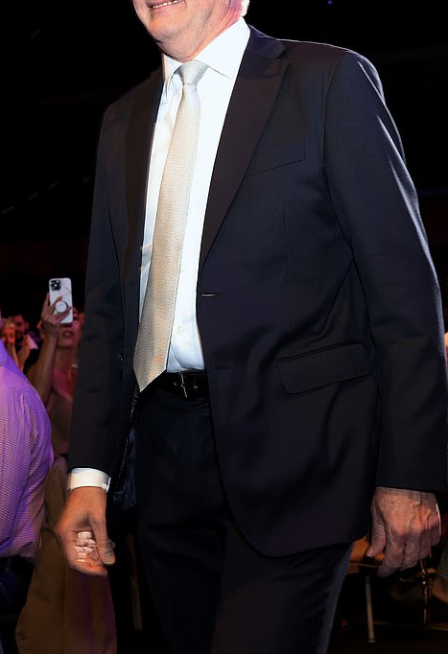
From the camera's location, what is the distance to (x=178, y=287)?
1.50 m

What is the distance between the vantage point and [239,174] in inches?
57.4

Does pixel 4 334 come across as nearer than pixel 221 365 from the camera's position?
No

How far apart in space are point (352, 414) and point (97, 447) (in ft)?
1.41

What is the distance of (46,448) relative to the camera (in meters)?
3.32

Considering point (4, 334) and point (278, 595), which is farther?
point (4, 334)

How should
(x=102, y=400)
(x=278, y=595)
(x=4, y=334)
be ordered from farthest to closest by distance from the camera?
1. (x=4, y=334)
2. (x=102, y=400)
3. (x=278, y=595)

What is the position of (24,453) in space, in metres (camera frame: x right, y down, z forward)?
(-0.63, 0.40, 3.15)

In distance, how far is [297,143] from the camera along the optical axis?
4.80ft

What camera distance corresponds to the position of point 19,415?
125 inches

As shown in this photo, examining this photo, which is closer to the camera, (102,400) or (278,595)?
(278,595)

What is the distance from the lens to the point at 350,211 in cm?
144

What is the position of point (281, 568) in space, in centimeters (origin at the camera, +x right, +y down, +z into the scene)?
(8, 33, 138)

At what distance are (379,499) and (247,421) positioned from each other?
8.5 inches

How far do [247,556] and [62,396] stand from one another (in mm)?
3638

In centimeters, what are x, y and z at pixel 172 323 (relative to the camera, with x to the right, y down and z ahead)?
(-8, -1, 149)

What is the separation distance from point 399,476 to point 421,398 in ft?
0.36

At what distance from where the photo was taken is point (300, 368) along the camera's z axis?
1.41 m

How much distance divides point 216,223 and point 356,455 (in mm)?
385

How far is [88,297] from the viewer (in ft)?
5.65

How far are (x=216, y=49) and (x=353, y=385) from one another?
0.57 meters

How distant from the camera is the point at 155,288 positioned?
151 centimetres

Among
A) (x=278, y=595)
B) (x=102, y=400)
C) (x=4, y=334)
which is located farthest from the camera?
(x=4, y=334)
